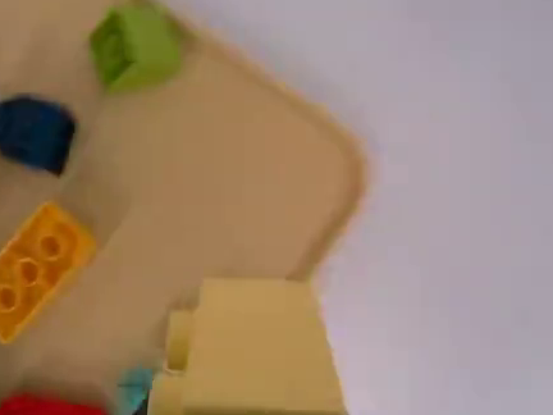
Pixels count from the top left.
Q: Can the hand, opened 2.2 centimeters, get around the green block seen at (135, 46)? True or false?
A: false
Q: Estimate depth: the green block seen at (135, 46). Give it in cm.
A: Estimated at 23 centimeters.
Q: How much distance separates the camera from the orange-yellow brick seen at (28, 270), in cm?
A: Roughly 24 centimeters.
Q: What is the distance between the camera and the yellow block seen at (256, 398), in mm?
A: Roughly 63 millimeters from the viewpoint.
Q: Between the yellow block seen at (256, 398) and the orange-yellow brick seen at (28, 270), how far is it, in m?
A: About 0.20 meters apart.
